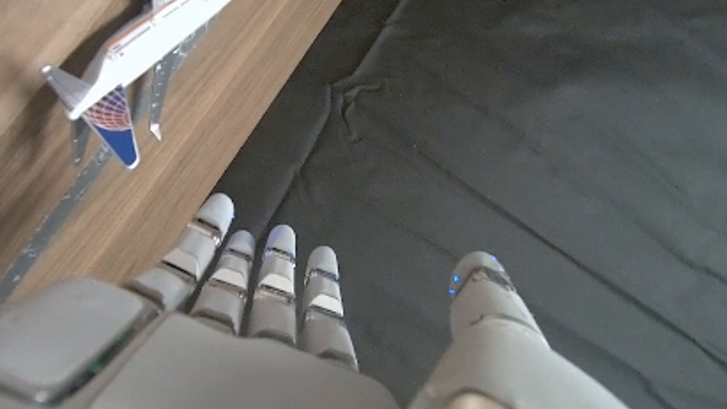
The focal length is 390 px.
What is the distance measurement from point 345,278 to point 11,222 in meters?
0.377

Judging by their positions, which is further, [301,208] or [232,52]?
[301,208]

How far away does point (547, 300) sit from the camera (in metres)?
0.578

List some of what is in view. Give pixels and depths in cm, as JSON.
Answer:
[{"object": "plane", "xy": [145, 39], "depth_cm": 17.4}]

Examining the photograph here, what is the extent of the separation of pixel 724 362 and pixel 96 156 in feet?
2.712

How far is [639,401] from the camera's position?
58.9 centimetres

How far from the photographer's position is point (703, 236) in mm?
658

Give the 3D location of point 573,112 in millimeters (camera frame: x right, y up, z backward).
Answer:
(299, 118, -642)

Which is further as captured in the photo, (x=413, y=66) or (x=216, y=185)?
(x=413, y=66)

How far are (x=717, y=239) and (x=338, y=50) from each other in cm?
61.5

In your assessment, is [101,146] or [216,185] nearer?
[101,146]

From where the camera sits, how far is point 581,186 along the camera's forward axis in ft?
2.041

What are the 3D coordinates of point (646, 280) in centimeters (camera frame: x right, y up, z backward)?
(39.9, -10.6, -62.2)

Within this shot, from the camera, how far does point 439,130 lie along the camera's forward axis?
58.3 cm

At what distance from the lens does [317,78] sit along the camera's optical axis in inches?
21.83

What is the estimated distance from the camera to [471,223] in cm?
56.8

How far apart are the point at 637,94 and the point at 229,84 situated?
2.020ft

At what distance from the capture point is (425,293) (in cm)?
53.4
